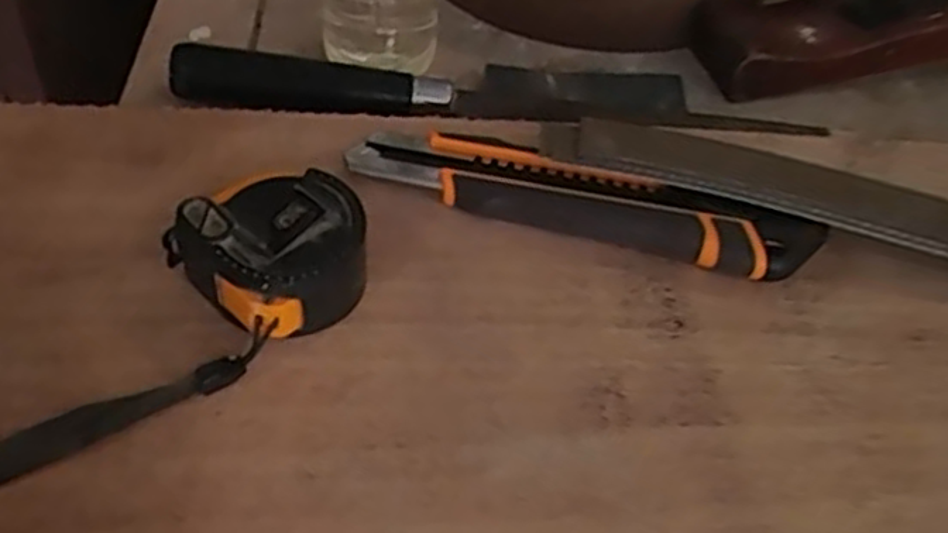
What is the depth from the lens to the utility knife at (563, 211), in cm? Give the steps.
Edges: (356, 144), (808, 259)
True size across the view ≈ 19.0 cm
Apparent size = √((808 − 356)² + (259 − 144)²) = 466 px
Focal length ≈ 900 px
Depth = focal length × true size ÷ apparent size = 900 × 19.0 ÷ 466 = 36.7 cm
